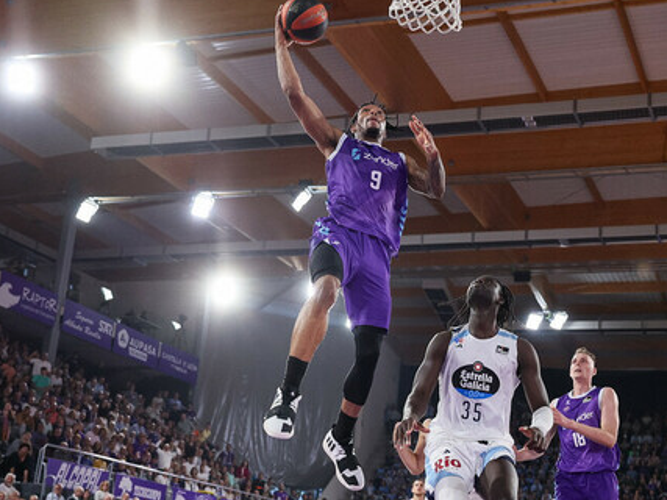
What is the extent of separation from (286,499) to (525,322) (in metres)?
8.55

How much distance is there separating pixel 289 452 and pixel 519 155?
1493 centimetres

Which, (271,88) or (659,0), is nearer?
(659,0)

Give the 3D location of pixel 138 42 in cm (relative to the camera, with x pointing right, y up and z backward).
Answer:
(-310, 331, -1696)

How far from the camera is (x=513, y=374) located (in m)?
6.52

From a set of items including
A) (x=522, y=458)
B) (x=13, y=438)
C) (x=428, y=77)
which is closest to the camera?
(x=522, y=458)

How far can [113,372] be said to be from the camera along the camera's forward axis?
32676mm

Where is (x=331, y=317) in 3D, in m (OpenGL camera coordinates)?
(-0.03, -2.05, -31.44)

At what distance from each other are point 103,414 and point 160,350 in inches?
155

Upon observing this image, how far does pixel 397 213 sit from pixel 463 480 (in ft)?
6.58

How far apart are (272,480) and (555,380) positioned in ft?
44.5

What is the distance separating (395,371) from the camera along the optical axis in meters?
40.0

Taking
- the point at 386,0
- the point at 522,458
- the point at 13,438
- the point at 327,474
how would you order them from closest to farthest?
1. the point at 522,458
2. the point at 386,0
3. the point at 13,438
4. the point at 327,474

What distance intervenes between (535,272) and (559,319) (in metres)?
2.75

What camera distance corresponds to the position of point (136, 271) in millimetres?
32182

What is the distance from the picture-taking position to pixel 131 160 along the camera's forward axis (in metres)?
24.0

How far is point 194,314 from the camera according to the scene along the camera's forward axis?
3307 cm

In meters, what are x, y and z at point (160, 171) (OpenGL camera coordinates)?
(-3.76, 1.73, -23.17)

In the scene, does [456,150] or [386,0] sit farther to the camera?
[456,150]

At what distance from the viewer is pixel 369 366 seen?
266 inches

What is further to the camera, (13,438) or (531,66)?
(13,438)

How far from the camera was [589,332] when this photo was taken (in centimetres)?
3388

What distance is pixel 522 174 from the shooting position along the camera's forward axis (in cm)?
2044
